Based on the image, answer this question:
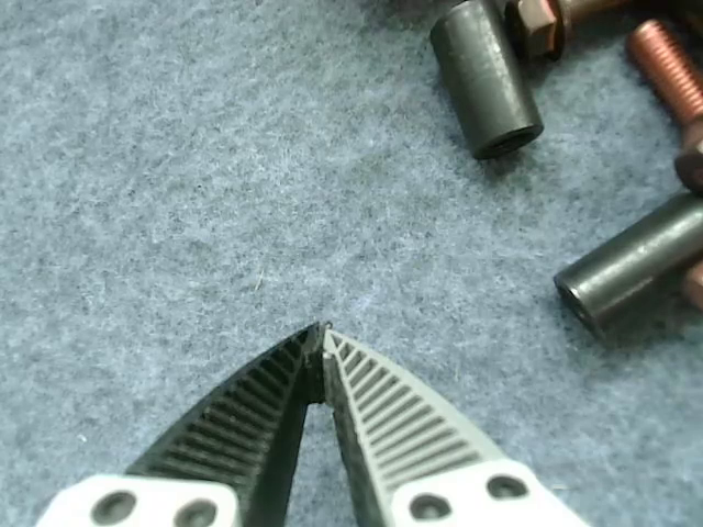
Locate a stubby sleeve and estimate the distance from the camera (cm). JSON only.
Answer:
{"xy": [486, 77], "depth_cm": 11.7}

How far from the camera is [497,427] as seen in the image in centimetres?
12.7

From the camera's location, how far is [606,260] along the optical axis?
0.358ft

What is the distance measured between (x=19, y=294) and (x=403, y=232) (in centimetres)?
12.9

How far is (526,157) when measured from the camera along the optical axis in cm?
12.8

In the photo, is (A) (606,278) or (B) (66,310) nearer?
(A) (606,278)

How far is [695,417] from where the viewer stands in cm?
11.6

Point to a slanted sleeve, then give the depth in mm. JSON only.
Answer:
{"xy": [637, 269], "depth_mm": 107}

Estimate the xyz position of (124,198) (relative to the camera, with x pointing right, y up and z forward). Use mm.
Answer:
(-71, 21, 156)

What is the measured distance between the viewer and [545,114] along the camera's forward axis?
128mm

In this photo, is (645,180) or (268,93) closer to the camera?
(645,180)

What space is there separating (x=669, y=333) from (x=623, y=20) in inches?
3.07

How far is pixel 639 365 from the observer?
0.393ft

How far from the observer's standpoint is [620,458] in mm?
120

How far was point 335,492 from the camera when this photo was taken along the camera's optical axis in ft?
0.45

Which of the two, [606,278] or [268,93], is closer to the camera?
[606,278]

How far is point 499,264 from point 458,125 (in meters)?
0.04

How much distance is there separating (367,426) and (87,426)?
0.11 meters

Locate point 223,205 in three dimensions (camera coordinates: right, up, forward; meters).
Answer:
(-0.038, 0.017, 0.148)
